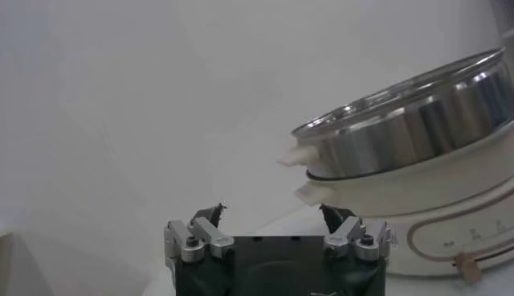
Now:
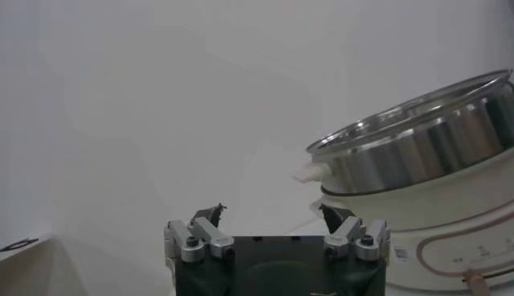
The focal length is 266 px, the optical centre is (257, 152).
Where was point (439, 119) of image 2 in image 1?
[431, 97]
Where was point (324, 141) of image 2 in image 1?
[309, 125]
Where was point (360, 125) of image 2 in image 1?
[347, 109]
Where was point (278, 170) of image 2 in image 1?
[260, 159]
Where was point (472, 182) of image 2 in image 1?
[464, 164]
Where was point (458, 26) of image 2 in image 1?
[439, 18]
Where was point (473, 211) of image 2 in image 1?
[464, 193]
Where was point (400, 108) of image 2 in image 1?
[388, 92]
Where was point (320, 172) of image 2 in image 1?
[306, 155]
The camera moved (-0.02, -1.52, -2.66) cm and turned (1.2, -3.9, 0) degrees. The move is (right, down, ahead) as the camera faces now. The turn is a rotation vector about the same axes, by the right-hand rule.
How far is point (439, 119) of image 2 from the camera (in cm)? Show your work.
Same point in image 1: (431, 97)
Lens distortion: small
Without the rotation = (431, 97) rotated by (-1.2, 3.9, 0) degrees = (457, 100)
Shift in y = 100 − 119 = -19 px
Pixels from centre = 100 − 152 = -52 px
Depth = (focal length × move down − pixels from centre × move ahead) ÷ shift = (266 × (-1.52) − (-52) × (-2.66)) ÷ (-19) = (-404.32 − 138.32) ÷ (-19) = -542.64 ÷ (-19) = 28.6 cm
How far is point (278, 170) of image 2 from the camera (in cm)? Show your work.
Same point in image 1: (260, 159)
Lens distortion: small
Without the rotation = (260, 159) rotated by (-1.2, 3.9, 0) degrees = (278, 165)
Shift in y = 165 − 170 = -5 px, too small to triangulate
Depth by eye ≈ 71.7 cm
